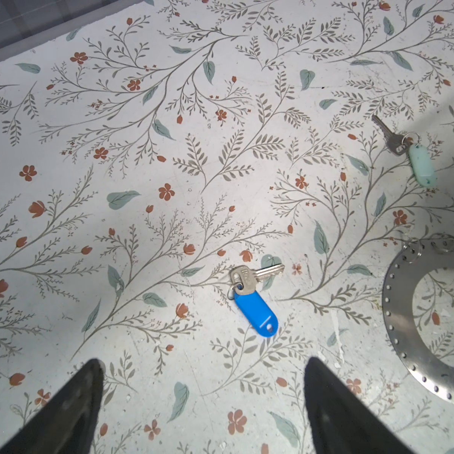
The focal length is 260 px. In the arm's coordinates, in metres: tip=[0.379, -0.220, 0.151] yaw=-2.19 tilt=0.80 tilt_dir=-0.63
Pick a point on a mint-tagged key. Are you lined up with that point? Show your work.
Mint-tagged key: pixel (423, 167)
Where the gripper would land if it went straight down: (196, 344)
Gap right in the image: about 0.248 m
Gap up in the image: about 0.166 m
Image right, in the arm's axes = (cos(yaw), sin(yaw)) = (cos(-2.19), sin(-2.19)) = (-0.580, -0.814)
Image up, in the arm's axes = (-sin(yaw), cos(yaw)) = (0.814, -0.580)
Move = gap right * image right + gap up * image up = 0.248 * (-0.580, -0.814) + 0.166 * (0.814, -0.580) = (-0.009, -0.298) m
Target = tip + move = (0.379, -0.220) + (-0.009, -0.298) = (0.370, -0.518) m
Length of the move = sqrt((-0.009)^2 + (-0.298)^2) = 0.298 m
Lined up (within 0.02 m)? 0.298 >= 0.02, so no
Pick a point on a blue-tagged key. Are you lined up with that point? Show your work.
Blue-tagged key: pixel (251, 305)
Where the gripper would land if it went straight down: (196, 344)
Gap right in the image: about 0.050 m
Gap up in the image: about 0.030 m
Image right, in the arm's axes = (cos(yaw), sin(yaw)) = (cos(-2.19), sin(-2.19)) = (-0.580, -0.814)
Image up, in the arm's axes = (-sin(yaw), cos(yaw)) = (0.814, -0.580)
Move = gap right * image right + gap up * image up = 0.050 * (-0.580, -0.814) + 0.030 * (0.814, -0.580) = (-0.005, -0.058) m
Target = tip + move = (0.379, -0.220) + (-0.005, -0.058) = (0.374, -0.278) m
Length of the move = sqrt((-0.005)^2 + (-0.058)^2) = 0.058 m
Lined up (within 0.02 m)? 0.058 >= 0.02, so no
